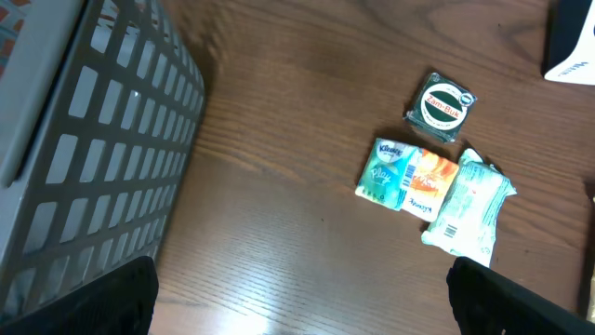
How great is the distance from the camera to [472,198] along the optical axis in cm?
34.8

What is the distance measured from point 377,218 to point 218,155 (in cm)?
21.7

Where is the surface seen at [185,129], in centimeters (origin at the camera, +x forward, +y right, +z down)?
(33.5, -12.7, -4.2)

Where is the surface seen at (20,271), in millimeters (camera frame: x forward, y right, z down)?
(149, -138, 51)

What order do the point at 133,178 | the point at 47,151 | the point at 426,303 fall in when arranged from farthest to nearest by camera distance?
the point at 426,303, the point at 133,178, the point at 47,151

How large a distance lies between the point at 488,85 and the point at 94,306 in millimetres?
448

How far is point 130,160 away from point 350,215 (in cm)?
25.3

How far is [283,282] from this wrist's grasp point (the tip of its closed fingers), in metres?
0.304

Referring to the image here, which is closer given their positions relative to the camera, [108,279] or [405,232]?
[108,279]

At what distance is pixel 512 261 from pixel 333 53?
346mm

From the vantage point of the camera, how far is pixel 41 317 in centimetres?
6.3

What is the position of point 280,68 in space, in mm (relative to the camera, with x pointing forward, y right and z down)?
(388, -25, -128)

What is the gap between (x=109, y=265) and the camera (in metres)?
0.242

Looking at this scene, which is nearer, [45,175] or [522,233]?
[45,175]

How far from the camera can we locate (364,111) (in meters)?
0.384

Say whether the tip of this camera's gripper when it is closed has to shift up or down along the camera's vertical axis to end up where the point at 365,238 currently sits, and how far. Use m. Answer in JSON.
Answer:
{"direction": "down", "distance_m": 0.055}

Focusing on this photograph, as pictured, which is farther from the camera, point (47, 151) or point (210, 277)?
point (210, 277)

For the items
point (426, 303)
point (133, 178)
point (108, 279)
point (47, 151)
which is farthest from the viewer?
point (426, 303)

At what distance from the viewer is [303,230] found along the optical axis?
380 millimetres

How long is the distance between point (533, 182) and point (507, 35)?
0.627 ft

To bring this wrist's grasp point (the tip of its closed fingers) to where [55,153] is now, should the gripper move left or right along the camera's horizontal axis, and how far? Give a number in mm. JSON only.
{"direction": "left", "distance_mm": 120}

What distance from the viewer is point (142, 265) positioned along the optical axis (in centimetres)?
9.1

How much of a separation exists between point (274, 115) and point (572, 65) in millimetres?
352

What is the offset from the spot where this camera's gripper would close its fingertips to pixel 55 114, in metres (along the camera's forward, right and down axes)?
(0.045, -0.114, -0.059)

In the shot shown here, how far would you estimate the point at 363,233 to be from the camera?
1.243 ft

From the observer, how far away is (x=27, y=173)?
13.6cm

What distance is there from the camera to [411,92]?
0.384 m
